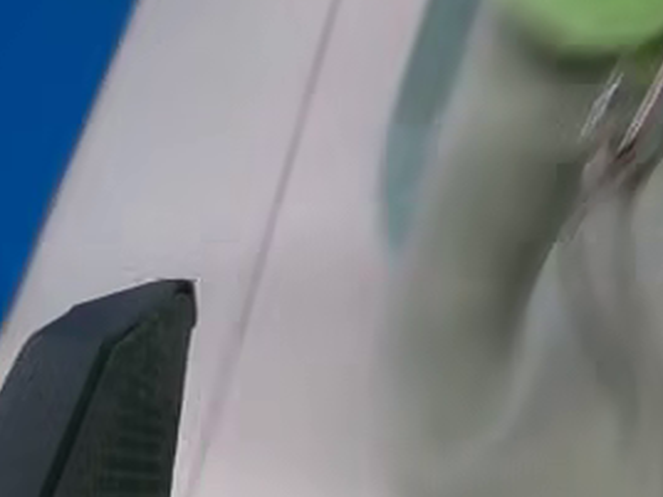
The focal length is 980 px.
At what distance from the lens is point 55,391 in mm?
74

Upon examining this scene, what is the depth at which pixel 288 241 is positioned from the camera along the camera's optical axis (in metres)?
0.350

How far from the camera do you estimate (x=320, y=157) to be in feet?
1.167

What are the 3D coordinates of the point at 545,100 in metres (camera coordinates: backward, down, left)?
(-0.141, -0.021, -0.031)

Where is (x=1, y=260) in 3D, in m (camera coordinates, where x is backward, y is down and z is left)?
(-0.403, 0.005, 0.134)

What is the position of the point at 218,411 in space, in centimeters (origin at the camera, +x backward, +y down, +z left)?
(-34.2, 5.7, 3.9)

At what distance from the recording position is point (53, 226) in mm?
417

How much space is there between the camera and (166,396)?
9.2 centimetres

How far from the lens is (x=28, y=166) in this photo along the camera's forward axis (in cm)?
40.3

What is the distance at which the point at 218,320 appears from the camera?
0.355 metres

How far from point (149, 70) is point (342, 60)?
97 millimetres

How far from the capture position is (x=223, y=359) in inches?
13.70

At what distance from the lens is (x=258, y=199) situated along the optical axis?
0.365m

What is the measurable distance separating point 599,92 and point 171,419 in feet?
0.261
